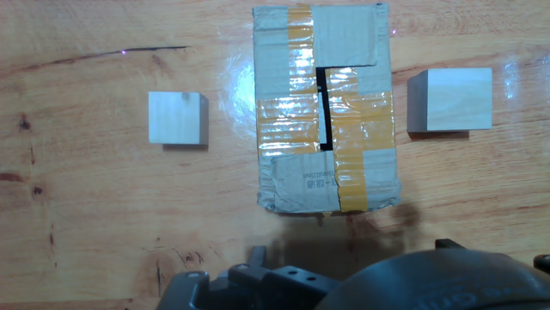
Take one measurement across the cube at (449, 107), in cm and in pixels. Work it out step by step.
True size ≈ 5.8 cm
Opposite edges: (449, 68), (449, 130)
Size in the image = 130 - 68 = 62 px
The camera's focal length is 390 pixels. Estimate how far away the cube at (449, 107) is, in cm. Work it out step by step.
Depth = focal length × true size / size in the image = 390 × 5.8 / 62 = 36.5 cm
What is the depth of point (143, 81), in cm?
42.5
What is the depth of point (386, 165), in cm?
31.2
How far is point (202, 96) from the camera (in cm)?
38.7
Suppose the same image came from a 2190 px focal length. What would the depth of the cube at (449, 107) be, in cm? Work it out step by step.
Depth = focal length × true size / size in the image = 2190 × 5.8 / 62 = 204.9 cm
